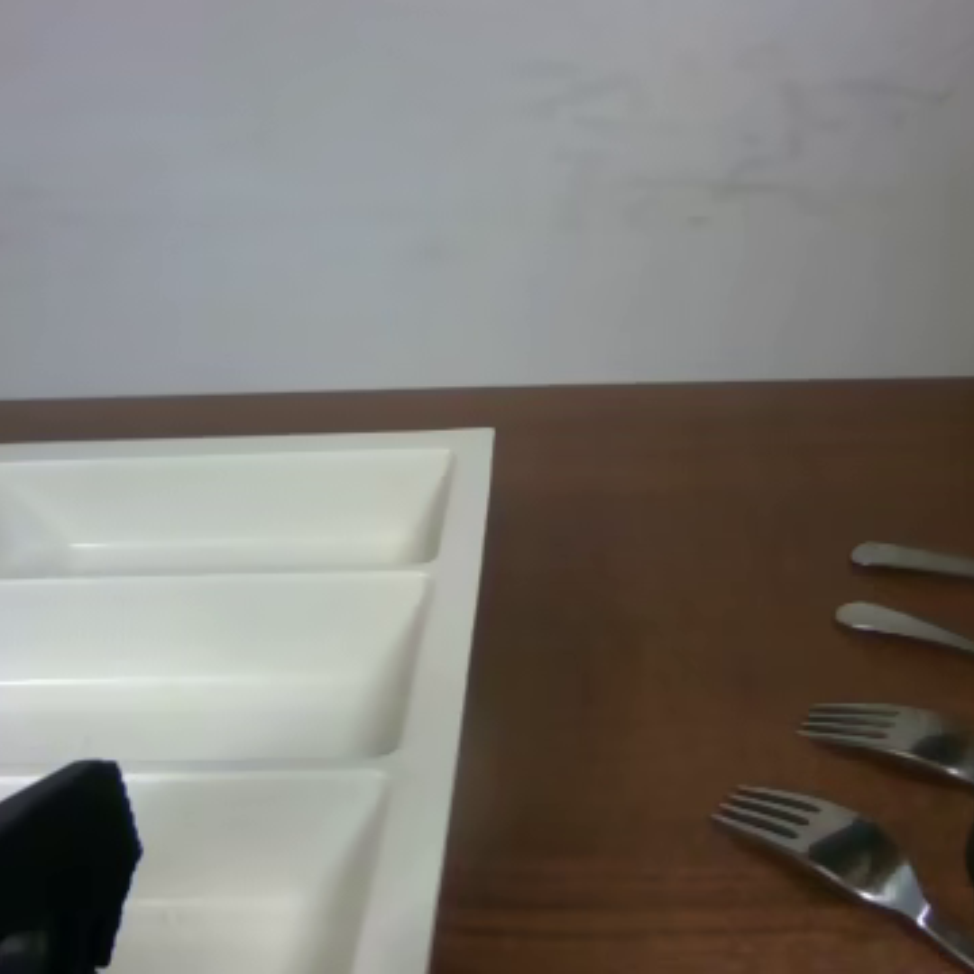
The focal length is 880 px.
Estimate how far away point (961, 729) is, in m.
0.319
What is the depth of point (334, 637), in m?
0.357
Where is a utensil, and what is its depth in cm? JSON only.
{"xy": [834, 842], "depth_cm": 27.4}
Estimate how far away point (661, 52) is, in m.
0.530
